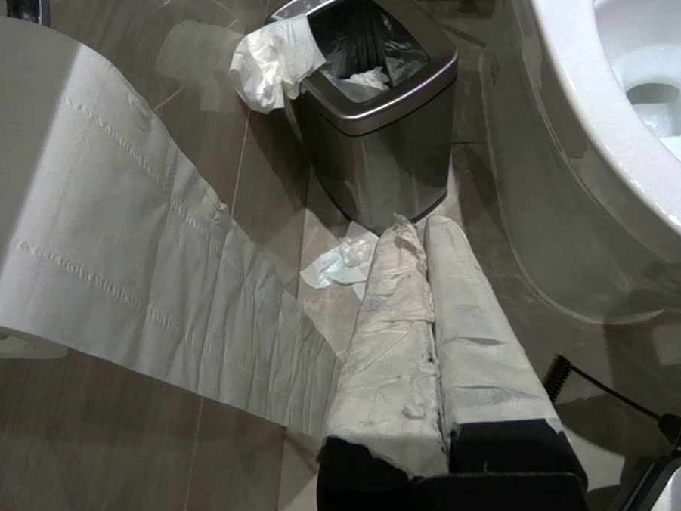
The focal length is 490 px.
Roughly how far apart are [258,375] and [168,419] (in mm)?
117

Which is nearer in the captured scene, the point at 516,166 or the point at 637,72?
the point at 637,72

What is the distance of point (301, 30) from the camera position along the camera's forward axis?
58.1 centimetres

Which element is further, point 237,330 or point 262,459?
point 262,459

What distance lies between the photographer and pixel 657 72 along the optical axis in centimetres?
56.4

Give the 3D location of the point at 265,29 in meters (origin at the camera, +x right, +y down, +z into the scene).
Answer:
(-0.088, -0.270, 0.598)

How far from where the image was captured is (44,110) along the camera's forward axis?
0.540 feet

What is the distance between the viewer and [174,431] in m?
0.42

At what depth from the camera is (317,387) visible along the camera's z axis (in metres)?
0.52

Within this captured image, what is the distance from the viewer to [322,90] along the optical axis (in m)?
0.58

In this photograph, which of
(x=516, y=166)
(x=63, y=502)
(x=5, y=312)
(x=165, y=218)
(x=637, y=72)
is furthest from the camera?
(x=516, y=166)

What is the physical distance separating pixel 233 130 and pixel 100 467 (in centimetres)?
36.4

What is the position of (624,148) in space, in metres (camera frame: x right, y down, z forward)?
(0.206, -0.077, 0.342)

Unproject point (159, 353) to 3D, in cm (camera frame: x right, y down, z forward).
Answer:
(-7.7, 4.2, 21.7)

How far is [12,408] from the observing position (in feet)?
0.86

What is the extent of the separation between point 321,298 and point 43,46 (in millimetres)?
650

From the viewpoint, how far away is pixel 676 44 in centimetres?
54.4

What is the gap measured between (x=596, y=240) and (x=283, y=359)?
361mm

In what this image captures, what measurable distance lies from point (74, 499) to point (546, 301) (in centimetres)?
64.2

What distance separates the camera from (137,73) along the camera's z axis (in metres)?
0.37

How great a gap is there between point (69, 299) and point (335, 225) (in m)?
0.70

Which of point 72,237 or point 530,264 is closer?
point 72,237

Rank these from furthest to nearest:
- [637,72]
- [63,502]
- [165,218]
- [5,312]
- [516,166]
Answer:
[516,166] → [637,72] → [63,502] → [165,218] → [5,312]
